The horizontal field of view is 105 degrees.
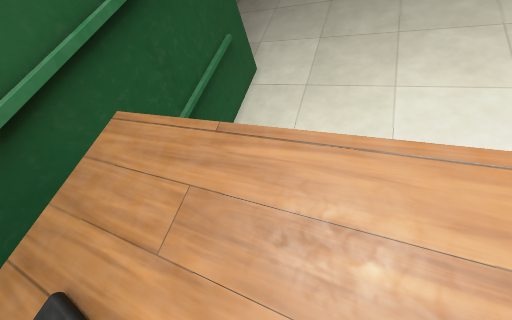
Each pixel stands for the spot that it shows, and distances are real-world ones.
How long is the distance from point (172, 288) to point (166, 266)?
0.038m

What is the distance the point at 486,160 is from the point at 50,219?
881 mm

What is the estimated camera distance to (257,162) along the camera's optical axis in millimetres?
396

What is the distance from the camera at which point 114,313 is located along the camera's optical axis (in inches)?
13.18

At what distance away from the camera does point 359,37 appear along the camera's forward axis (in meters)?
1.652

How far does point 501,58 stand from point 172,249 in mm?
2054

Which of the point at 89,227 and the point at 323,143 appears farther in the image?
the point at 89,227

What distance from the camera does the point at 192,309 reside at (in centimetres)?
30.5

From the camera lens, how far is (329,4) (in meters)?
1.991

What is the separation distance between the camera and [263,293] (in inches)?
11.38

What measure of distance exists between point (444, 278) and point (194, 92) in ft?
3.903

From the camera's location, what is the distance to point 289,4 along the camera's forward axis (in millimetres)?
2201

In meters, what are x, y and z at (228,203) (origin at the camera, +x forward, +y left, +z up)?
(0.372, 0.052, -0.083)

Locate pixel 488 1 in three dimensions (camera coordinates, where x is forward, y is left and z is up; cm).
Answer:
(145.6, -172.7, 117.8)

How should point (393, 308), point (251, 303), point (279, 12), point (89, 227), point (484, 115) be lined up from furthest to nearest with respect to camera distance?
1. point (279, 12)
2. point (484, 115)
3. point (89, 227)
4. point (251, 303)
5. point (393, 308)

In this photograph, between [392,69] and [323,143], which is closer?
[323,143]

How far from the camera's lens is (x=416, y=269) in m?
0.255

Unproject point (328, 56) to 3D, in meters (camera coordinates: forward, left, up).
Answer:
(1.648, -0.610, 0.871)

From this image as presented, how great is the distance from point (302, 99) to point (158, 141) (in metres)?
1.245

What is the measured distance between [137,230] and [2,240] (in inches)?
19.73

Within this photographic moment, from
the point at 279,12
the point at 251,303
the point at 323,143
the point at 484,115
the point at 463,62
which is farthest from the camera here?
the point at 279,12

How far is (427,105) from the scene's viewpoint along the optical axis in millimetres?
1212
